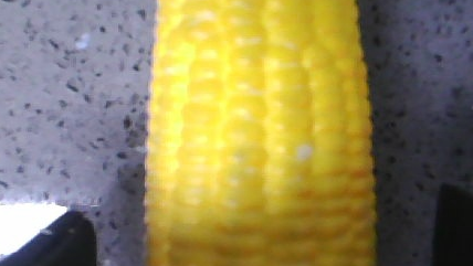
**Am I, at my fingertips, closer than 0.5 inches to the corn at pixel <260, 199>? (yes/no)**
No

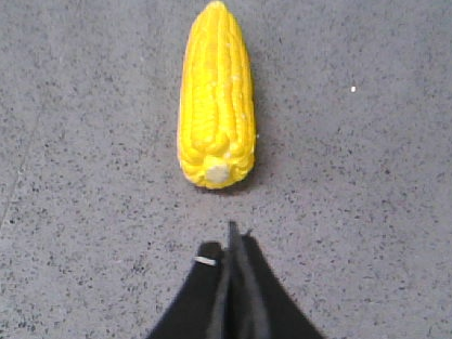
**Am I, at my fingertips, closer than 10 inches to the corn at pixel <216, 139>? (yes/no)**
Yes

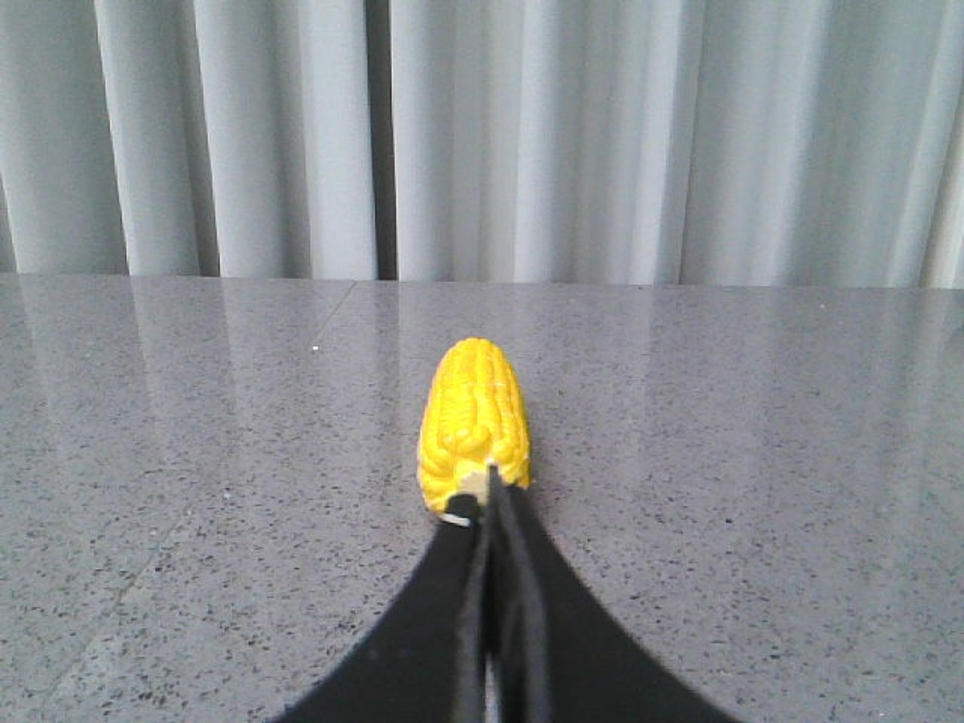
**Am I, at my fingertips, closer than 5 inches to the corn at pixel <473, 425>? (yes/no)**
No

